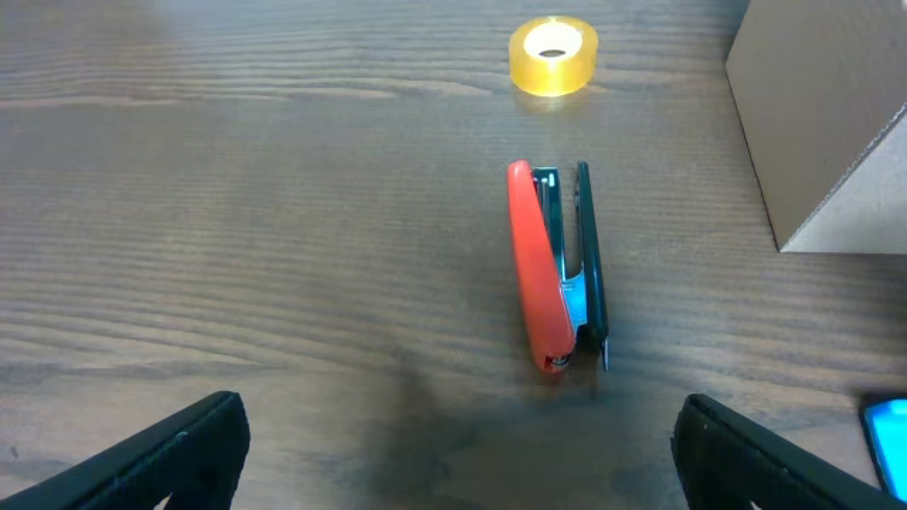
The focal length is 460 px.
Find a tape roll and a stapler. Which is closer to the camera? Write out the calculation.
Tape roll: pixel (556, 41), depth ≈ 27.6 cm
Stapler: pixel (564, 313), depth ≈ 17.7 cm
Depths: 17.7 < 27.6
Closer: stapler
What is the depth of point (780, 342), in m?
0.184
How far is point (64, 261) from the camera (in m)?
0.257
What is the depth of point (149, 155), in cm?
29.8
